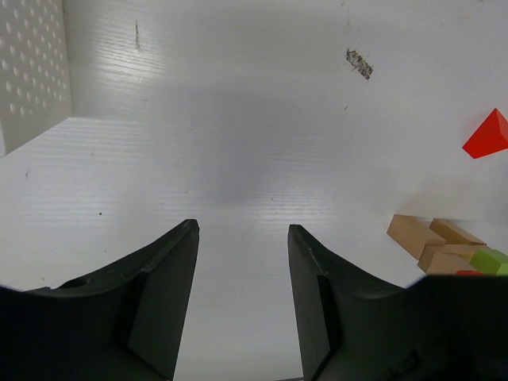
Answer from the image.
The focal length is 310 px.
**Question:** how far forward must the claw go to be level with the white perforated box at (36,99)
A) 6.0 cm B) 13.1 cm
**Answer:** A)

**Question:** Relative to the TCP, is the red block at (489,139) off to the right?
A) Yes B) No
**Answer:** A)

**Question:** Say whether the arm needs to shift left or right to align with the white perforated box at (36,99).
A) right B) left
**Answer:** B)

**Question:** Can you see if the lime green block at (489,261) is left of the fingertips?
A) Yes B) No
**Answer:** B)

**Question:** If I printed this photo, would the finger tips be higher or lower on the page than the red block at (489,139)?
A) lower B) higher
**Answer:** A)

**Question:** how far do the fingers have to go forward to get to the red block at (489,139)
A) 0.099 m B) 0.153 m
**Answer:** B)

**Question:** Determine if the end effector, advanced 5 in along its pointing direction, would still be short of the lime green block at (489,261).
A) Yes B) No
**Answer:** B)

